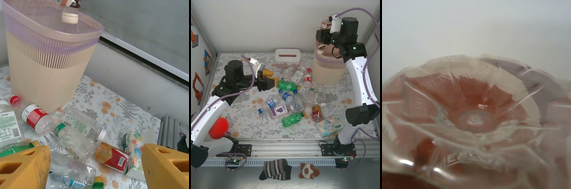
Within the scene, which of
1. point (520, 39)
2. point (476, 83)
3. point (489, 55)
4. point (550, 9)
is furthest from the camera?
point (489, 55)

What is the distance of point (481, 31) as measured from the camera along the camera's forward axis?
0.383 m

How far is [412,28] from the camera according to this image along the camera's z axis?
0.446 meters

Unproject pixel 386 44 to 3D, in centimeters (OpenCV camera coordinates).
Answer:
(-32.1, -18.0, 53.6)

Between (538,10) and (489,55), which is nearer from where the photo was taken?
(538,10)

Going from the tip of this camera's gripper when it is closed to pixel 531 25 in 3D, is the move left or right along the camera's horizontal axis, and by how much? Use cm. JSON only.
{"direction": "right", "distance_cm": 12.1}

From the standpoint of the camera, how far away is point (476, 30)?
15.18 inches

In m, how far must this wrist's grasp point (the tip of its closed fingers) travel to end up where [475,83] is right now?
0.092

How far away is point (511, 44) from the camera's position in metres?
0.384

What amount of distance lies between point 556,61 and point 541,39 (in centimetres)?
7.1

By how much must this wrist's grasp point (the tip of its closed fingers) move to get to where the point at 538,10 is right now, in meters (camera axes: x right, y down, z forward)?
(0.127, -0.202, 0.218)

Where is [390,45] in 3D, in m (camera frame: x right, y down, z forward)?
(-0.304, -0.174, 0.535)

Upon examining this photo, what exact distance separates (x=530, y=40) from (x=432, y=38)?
274mm

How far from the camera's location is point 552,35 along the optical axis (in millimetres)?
337

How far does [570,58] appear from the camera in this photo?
362 millimetres

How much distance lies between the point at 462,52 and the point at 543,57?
0.716 ft

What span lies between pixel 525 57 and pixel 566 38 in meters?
0.096

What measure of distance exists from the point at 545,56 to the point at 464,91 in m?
0.287

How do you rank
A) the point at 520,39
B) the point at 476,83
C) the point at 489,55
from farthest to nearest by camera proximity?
1. the point at 489,55
2. the point at 520,39
3. the point at 476,83

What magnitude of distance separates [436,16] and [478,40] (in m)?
0.124

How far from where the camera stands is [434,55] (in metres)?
0.498

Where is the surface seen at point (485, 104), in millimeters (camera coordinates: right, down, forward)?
(10, 12, 184)

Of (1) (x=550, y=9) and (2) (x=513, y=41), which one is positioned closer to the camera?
(1) (x=550, y=9)

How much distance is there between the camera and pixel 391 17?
44.3cm

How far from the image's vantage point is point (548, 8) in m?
0.303

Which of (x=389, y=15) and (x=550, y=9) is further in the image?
(x=389, y=15)
